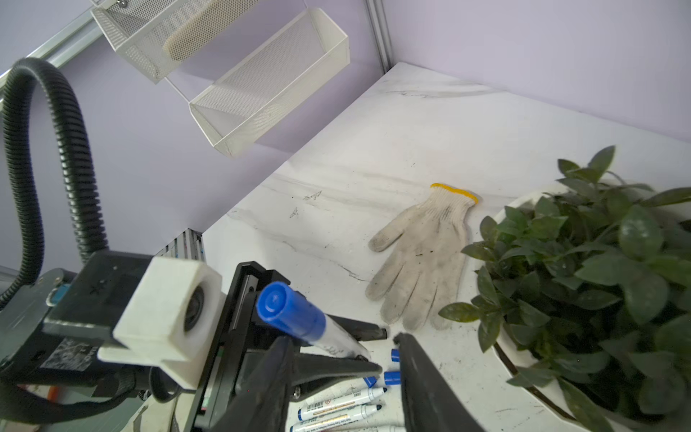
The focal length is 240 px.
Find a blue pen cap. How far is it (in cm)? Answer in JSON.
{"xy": [286, 311], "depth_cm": 8.4}
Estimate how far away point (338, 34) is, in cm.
47.8
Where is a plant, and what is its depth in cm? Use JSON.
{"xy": [584, 275], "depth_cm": 11.6}
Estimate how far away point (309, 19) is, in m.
0.531
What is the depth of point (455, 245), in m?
0.350
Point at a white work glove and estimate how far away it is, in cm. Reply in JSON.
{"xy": [421, 270], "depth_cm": 35.4}
